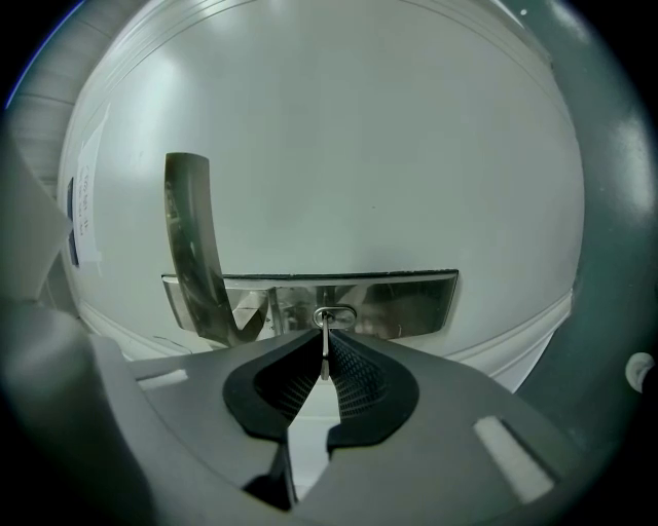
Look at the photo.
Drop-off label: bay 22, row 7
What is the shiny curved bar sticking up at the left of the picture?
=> A door handle
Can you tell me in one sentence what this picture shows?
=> A gripper with black ridged fingers holds a key at the lock of a white door with a shiny lever handle.
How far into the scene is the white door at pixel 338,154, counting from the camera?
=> 10.2 centimetres.
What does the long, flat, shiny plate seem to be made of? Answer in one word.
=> Metal
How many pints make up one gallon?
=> 8 pints
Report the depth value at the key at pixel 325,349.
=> 9.9 centimetres.
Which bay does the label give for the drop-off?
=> Bay 22
